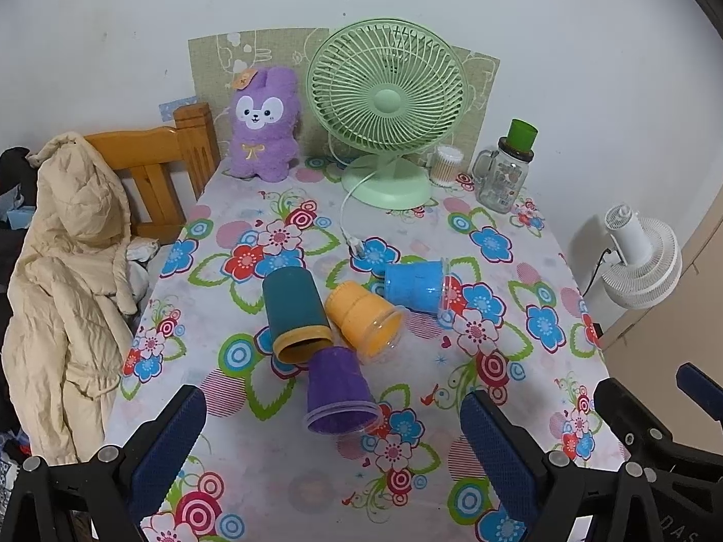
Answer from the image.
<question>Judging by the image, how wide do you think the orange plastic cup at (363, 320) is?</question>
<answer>The width across the orange plastic cup at (363, 320) works out to 2.4 inches.</answer>
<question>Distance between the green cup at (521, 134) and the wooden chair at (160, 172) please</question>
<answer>Between the green cup at (521, 134) and the wooden chair, the distance is 30.1 inches.</answer>
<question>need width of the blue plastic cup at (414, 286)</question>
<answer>Edge to edge, the blue plastic cup at (414, 286) spans 2.8 inches.</answer>
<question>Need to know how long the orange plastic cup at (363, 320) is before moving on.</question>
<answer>The estimate for the length of the orange plastic cup at (363, 320) is 3.8 inches.</answer>
